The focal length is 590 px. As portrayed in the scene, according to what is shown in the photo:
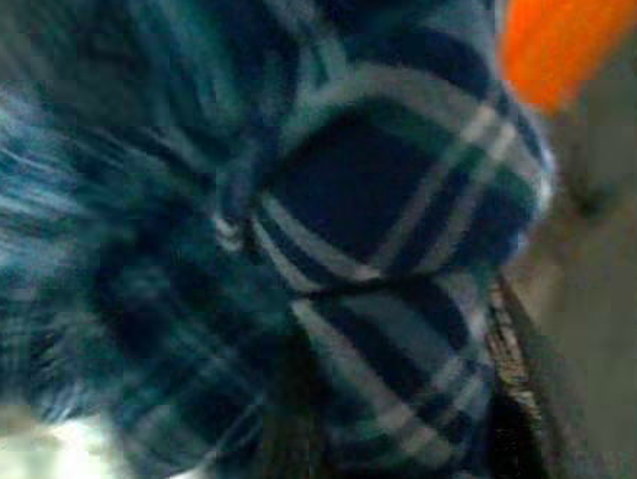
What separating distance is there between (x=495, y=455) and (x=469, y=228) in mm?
28

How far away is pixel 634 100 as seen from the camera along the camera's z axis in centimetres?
92.8

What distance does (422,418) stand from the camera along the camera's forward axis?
65mm

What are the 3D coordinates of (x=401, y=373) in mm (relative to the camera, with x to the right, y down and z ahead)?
(9, 15, 64)

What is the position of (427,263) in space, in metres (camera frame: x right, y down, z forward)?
(0.012, 0.003, 0.063)

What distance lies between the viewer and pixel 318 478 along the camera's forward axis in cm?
6.4

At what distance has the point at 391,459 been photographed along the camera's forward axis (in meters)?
0.067

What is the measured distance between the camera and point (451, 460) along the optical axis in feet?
0.220

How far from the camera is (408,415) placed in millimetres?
65

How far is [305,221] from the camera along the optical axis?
2.58 inches

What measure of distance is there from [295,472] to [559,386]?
0.109 feet

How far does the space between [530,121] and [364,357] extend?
1.26 inches

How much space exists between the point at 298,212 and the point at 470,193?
0.019m

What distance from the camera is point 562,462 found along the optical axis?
64 mm

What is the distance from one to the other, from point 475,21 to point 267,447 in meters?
0.051

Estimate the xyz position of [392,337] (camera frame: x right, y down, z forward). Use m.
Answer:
(0.008, 0.011, 0.064)

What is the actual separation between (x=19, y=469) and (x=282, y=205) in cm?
72.4

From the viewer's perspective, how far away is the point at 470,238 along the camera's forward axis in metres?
0.063
